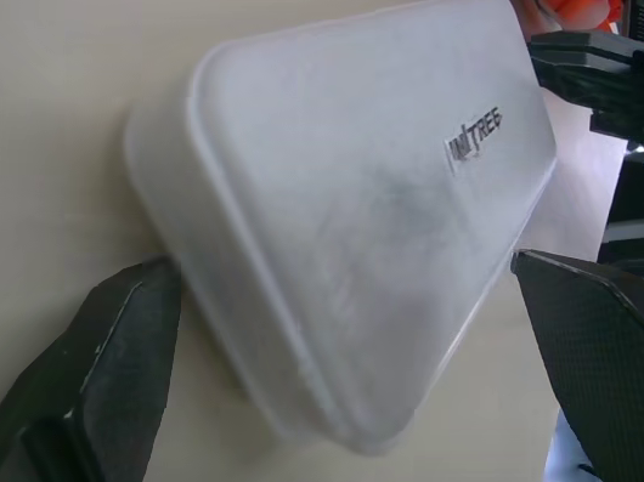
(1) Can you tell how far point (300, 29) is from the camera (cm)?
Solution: 9.4 centimetres
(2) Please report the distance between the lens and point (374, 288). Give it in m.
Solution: 0.092 metres
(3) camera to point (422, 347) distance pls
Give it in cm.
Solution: 10.0 centimetres
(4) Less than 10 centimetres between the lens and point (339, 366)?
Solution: yes
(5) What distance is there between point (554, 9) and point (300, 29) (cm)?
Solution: 27.2 centimetres
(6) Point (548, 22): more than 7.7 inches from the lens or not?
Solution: yes
